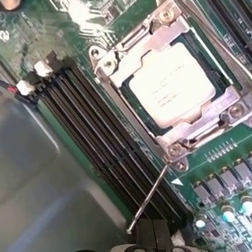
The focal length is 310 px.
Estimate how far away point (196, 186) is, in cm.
21.1
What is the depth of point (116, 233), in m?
0.235
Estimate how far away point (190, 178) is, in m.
0.215
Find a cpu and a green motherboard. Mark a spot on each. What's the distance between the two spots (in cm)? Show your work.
Cpu: pixel (169, 86), depth ≈ 18.9 cm
Green motherboard: pixel (234, 148), depth ≈ 19.9 cm
Difference across the image ≈ 5.8 cm
Depth difference = 19.9 - 18.9 = 1.0 cm
Straight-line distance = √(difference across the image² + depth difference²) = √(5.8² + 1.0²) = 5.9 cm
